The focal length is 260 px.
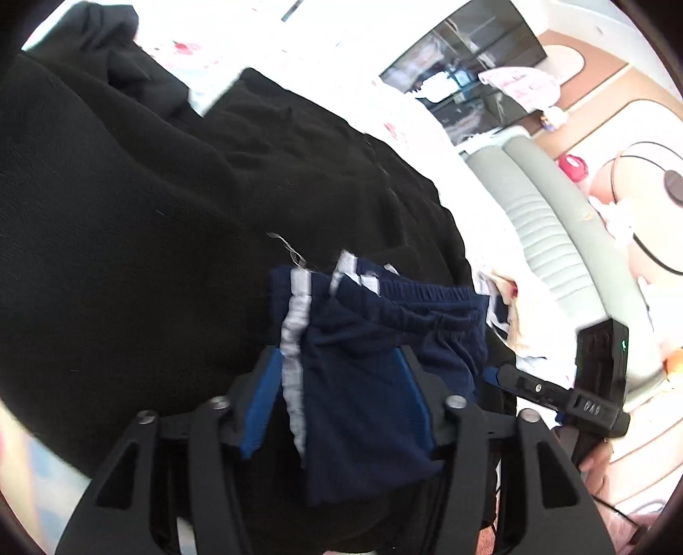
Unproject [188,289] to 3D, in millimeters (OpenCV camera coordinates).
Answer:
(-86, 4, 133)

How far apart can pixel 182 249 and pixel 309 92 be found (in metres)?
0.537

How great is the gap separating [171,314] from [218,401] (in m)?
0.076

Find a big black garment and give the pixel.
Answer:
[128,235]

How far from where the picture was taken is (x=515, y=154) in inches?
46.75

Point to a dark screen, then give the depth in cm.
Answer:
(461, 77), 158.3 cm

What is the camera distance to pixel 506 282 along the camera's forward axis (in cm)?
47.5

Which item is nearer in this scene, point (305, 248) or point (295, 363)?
point (295, 363)

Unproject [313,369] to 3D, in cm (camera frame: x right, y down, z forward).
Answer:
(-1.4, 4.9, 14.0)

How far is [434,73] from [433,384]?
8.343 feet

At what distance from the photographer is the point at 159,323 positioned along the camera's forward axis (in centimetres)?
11.4

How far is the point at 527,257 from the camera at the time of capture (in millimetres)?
905

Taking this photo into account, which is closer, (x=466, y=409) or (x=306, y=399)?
(x=466, y=409)

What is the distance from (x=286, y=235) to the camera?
0.701 feet

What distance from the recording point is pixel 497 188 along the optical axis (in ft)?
3.815

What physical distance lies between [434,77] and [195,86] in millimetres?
2306

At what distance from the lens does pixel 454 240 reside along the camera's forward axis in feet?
1.510

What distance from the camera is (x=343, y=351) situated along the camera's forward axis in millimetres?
144
